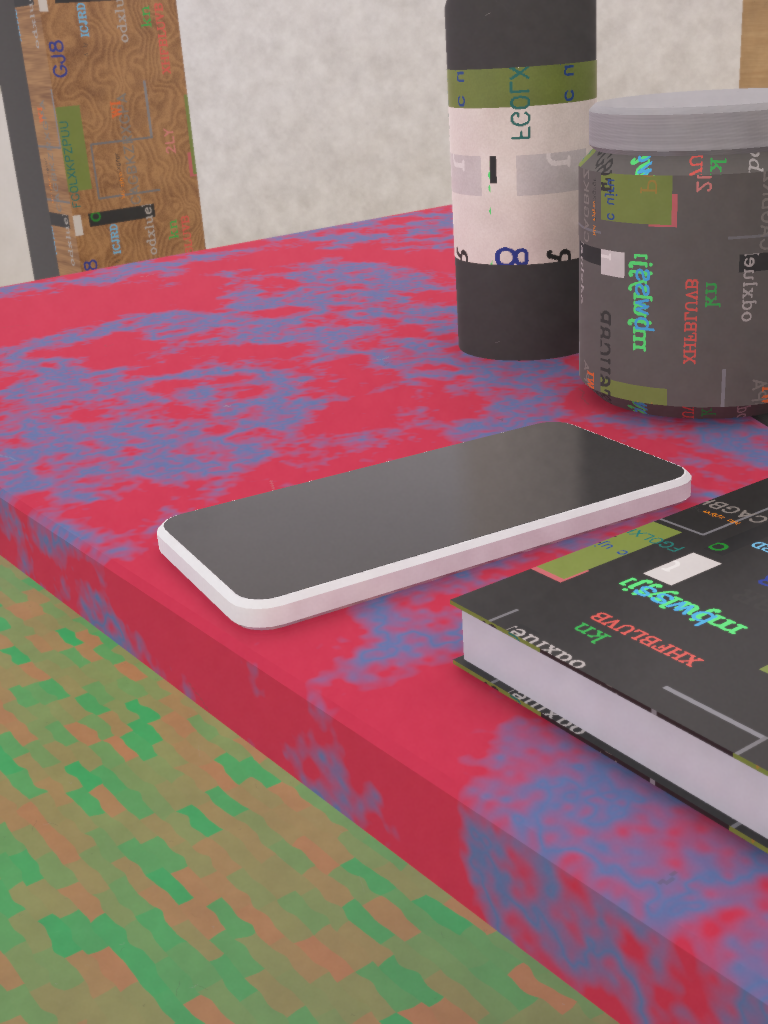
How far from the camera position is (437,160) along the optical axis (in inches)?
155.94

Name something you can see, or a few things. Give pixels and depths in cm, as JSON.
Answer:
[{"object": "phone", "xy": [412, 520], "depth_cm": 32.5}]

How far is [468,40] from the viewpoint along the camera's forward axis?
0.461 metres

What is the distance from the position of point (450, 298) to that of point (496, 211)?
0.466 feet

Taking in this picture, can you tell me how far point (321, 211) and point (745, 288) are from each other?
12.782 ft

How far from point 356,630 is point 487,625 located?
4.3 centimetres

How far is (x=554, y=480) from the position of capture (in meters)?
0.345

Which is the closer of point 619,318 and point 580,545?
point 580,545

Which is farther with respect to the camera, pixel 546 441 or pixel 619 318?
pixel 619 318

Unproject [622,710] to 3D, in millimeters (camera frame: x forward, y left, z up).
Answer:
(223, -45, -37)

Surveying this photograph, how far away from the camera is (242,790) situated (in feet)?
4.596

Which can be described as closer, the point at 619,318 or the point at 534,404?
the point at 619,318

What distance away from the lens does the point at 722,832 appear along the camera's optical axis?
20.7cm

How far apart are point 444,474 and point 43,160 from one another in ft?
4.895

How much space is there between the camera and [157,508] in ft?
1.208

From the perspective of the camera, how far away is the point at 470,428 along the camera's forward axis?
420mm

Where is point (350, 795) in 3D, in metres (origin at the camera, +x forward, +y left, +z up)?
(0.257, 0.007, -0.061)

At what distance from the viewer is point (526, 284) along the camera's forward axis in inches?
19.14
